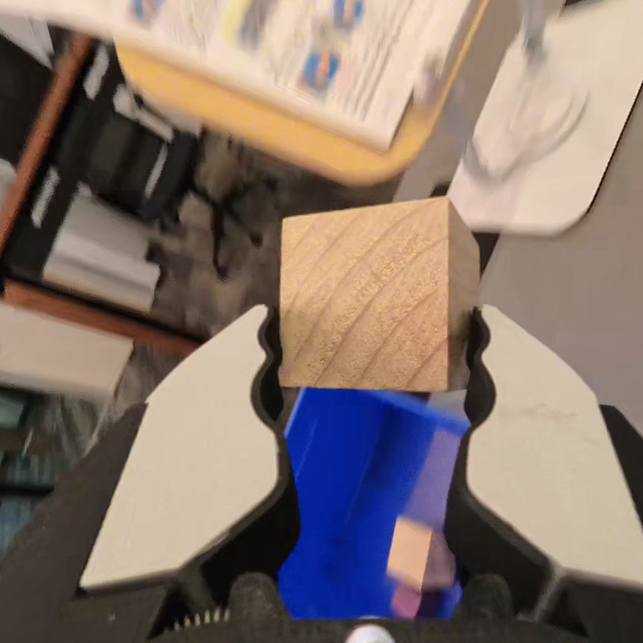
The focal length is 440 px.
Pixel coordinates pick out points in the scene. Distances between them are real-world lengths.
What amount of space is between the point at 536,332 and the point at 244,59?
11.76 inches

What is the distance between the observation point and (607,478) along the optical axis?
0.07 metres

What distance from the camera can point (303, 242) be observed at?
13.2 cm

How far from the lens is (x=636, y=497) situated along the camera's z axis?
64mm

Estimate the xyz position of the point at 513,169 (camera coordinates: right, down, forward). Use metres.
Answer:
(0.191, -0.149, 0.426)

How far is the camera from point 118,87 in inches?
55.48

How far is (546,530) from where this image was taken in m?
0.06

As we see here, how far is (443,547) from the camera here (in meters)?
0.33

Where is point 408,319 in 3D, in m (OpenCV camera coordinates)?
(0.024, 0.000, 0.114)

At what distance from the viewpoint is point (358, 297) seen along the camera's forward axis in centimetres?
12.2

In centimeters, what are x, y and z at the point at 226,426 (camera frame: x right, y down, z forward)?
(-1.7, 2.0, 8.6)

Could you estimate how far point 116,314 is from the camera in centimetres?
175.9

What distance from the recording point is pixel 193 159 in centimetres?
249.5
